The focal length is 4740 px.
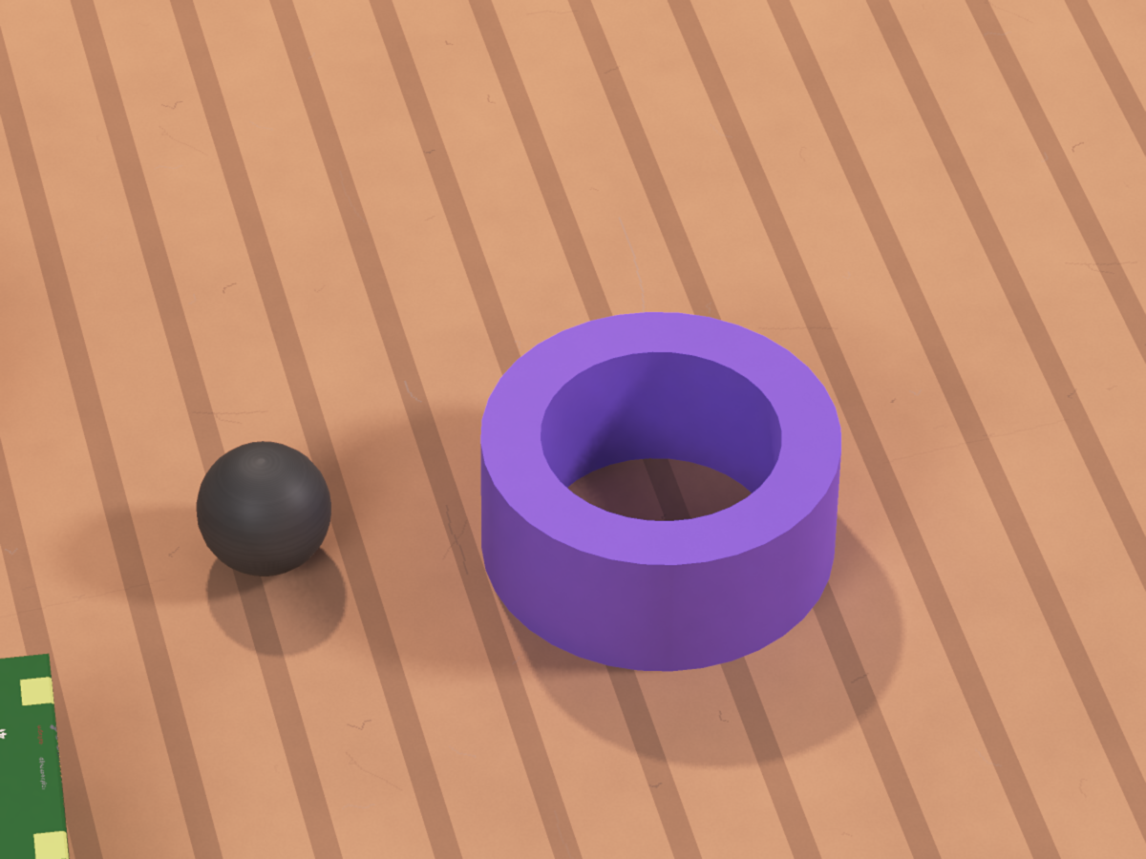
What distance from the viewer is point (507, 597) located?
1496 millimetres

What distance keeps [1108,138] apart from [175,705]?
41.3 centimetres

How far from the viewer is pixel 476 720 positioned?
4.810ft

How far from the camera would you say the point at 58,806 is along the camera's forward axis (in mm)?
1354

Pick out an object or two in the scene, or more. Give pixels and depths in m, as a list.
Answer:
- ball [264, 509]: 1.479 m

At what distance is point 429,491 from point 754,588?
5.05 inches

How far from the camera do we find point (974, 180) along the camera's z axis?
1.648 metres

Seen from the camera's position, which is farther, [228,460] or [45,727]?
[228,460]

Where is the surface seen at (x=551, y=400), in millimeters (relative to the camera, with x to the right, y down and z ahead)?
(-7, -9, 1499)

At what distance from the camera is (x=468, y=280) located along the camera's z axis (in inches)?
63.36

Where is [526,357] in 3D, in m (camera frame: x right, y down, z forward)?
(-0.015, -0.023, 1.513)

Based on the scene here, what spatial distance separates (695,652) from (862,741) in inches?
2.35

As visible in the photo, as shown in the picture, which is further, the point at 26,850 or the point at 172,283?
the point at 172,283

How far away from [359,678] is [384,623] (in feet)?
0.080

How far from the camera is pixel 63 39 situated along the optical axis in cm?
169.9

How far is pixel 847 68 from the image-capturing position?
1691 millimetres

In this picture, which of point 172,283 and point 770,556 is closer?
point 770,556

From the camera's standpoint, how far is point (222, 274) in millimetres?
1610
